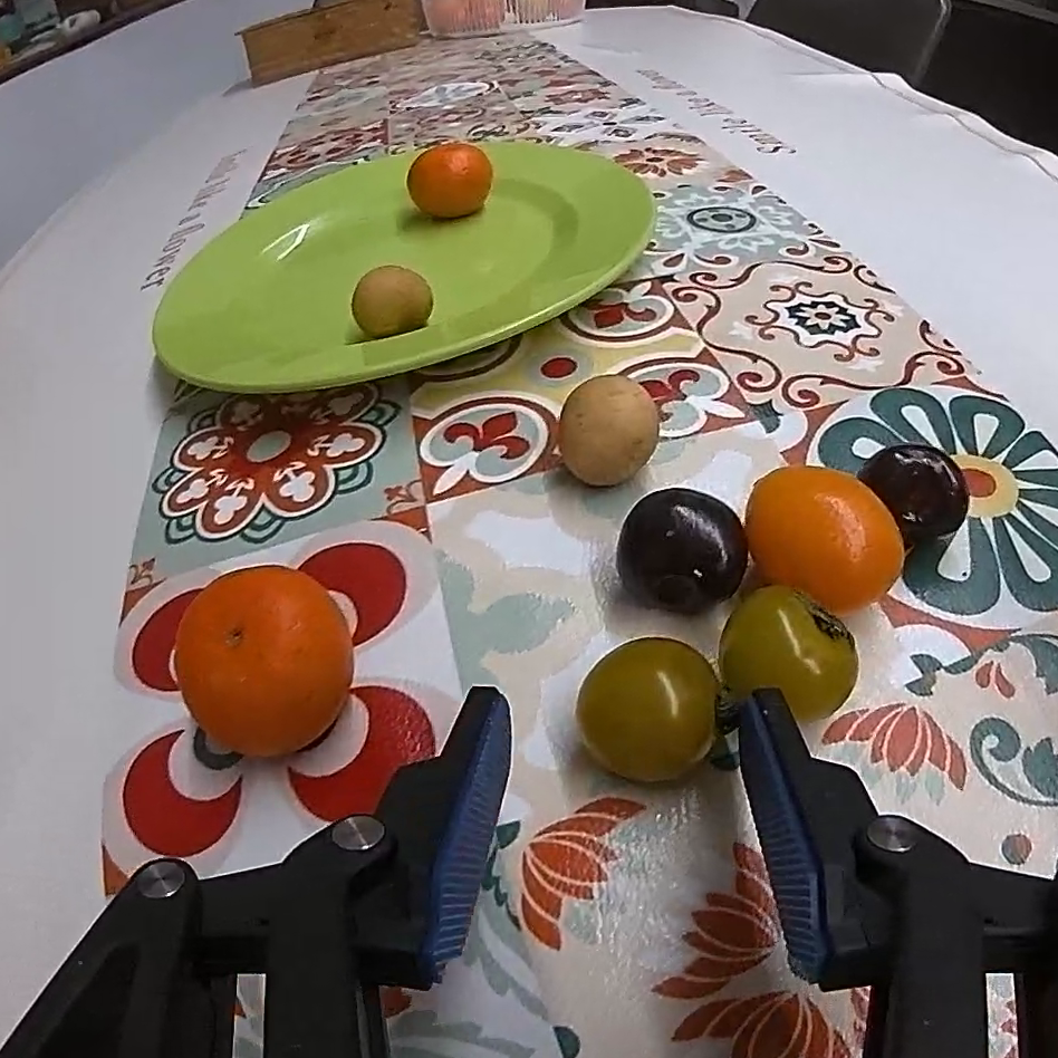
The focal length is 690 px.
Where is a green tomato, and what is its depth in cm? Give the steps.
Position in the image: (650, 709)
Edge pixels: (644, 784), (648, 637)
Size in pixels = √((648 − 644)² + (784 − 637)²) = 147 px
Real size ≈ 2.8 cm
Distance = focal length × real size ÷ size in pixels = 690 × 2.8 ÷ 147 = 13.1 cm
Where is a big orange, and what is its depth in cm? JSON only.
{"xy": [262, 661], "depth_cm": 11.9}
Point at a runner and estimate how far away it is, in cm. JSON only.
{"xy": [855, 354], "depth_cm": 22.5}
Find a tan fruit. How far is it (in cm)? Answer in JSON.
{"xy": [392, 300], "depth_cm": 21.3}
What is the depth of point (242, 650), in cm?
11.8
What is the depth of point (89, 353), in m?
0.261
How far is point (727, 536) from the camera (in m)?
0.148
